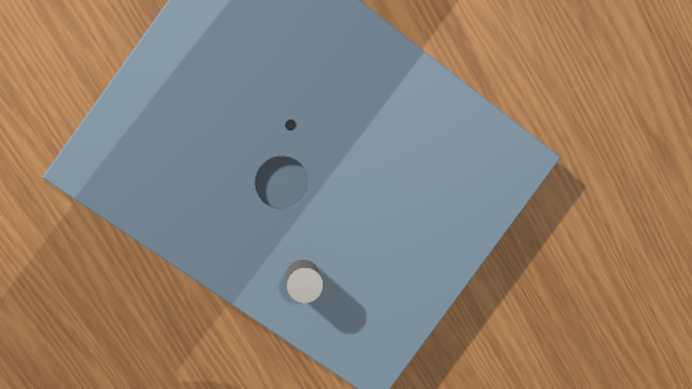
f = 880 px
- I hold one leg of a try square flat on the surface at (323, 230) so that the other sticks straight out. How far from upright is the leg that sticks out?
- 0 deg
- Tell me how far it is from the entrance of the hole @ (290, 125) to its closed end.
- 0.006 m
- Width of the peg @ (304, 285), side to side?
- 0.014 m
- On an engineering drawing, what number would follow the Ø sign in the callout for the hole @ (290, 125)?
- 0.005 m
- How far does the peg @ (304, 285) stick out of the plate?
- 0.017 m
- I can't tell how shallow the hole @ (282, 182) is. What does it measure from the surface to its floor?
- 0.004 m
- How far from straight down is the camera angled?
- 9 deg
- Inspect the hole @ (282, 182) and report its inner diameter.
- 0.022 m
